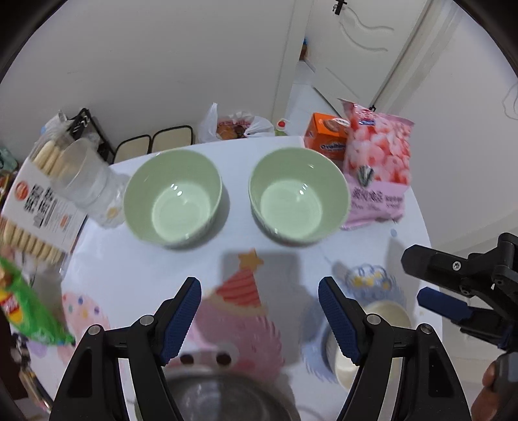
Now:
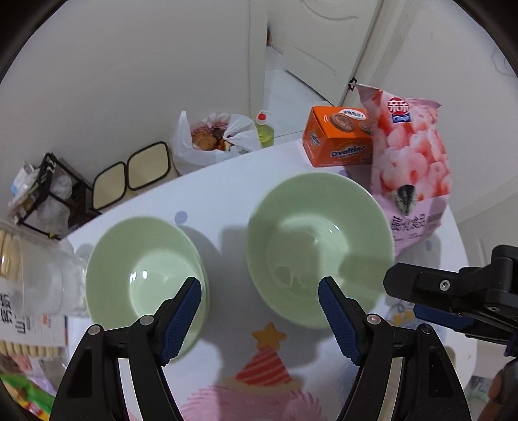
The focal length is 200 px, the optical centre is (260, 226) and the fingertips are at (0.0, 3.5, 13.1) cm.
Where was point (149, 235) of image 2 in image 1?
[180, 169]
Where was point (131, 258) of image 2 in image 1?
[161, 186]
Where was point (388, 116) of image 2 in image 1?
[357, 119]
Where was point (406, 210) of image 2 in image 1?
[365, 184]
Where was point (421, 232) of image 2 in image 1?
[379, 206]
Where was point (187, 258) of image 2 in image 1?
[207, 191]
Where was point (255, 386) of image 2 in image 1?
[229, 303]
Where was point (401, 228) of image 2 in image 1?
[361, 197]
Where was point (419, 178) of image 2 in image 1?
[376, 163]
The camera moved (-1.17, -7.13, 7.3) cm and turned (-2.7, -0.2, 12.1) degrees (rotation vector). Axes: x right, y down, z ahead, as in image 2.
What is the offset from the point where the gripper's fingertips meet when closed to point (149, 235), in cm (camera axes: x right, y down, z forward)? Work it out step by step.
Same point in image 1: (180, 169)
Lens distortion: too large to triangulate
Depth ~ 14.9 cm
Right of the camera ~ -9.3 cm
Down from the camera ~ 0.8 cm
Offset = (right, down, depth) - fingertips = (-9.3, 0.8, 14.9) - (0.0, 3.5, 13.1) = (-9.3, -2.7, 1.8) cm
Between the fingers? no
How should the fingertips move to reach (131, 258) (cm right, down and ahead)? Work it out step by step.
Same point in image 1: (161, 186)
Lens distortion: too large to triangulate
Depth ~ 16.0 cm
Right of the camera ~ -12.2 cm
Down from the camera ~ 3.1 cm
Offset = (right, down, depth) - fingertips = (-12.2, 3.1, 16.0) - (0.0, 3.5, 13.1) = (-12.2, -0.4, 2.9) cm
Between the fingers? no
